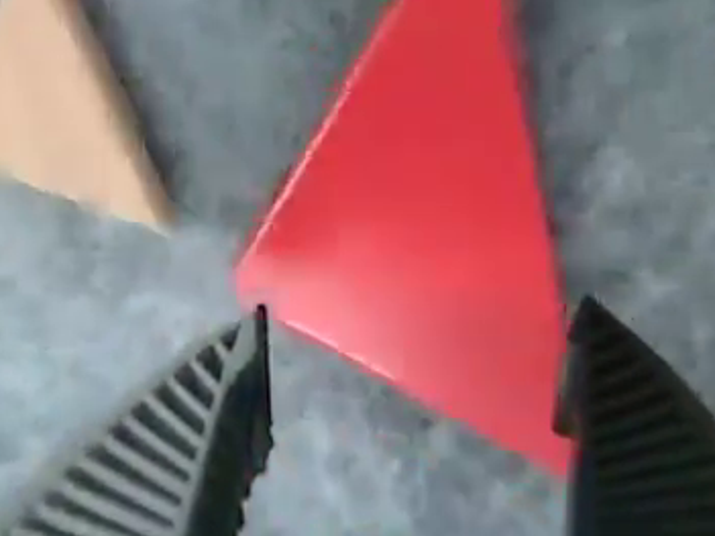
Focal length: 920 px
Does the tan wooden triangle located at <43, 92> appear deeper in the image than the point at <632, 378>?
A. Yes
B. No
A
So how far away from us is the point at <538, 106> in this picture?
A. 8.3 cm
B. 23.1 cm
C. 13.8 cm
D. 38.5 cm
C
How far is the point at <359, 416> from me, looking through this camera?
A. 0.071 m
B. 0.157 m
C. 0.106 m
B
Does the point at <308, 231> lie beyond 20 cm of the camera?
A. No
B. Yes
A
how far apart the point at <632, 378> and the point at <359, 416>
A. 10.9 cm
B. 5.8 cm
B
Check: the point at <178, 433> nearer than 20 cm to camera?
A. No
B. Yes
B
